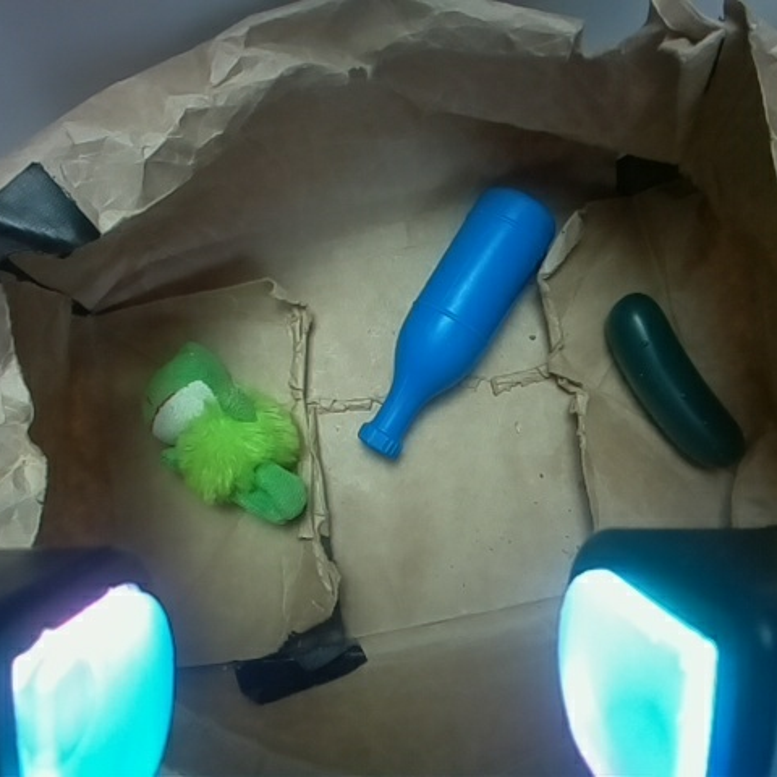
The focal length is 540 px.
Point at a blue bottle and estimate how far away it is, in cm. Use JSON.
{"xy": [462, 311], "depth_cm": 19.5}
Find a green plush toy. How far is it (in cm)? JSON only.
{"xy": [224, 434], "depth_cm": 18.8}
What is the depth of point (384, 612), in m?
0.205
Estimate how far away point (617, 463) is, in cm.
20.1
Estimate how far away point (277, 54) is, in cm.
14.5
